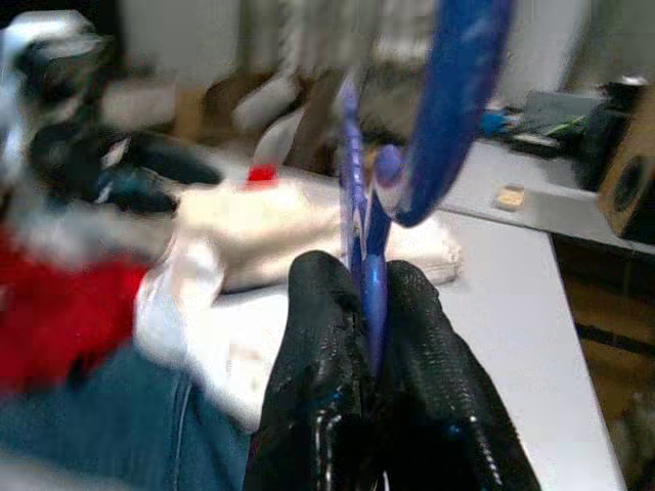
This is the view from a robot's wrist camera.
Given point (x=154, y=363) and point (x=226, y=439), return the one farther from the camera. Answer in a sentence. Seen from the camera, of point (x=154, y=363) and point (x=226, y=439) the further one is point (x=154, y=363).
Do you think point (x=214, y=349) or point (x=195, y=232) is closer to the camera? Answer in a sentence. Comparing point (x=214, y=349) and point (x=195, y=232), the smaller distance from the camera belongs to point (x=214, y=349).
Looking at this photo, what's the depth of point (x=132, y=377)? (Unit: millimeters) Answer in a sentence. Point (x=132, y=377) sits 309 mm from the camera.
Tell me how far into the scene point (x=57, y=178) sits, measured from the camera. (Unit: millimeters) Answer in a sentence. Along the camera's viewing axis, point (x=57, y=178) is 289 mm out.
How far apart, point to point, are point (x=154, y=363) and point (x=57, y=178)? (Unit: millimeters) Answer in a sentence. A string stretched from point (x=154, y=363) to point (x=57, y=178) would measure 150 mm.
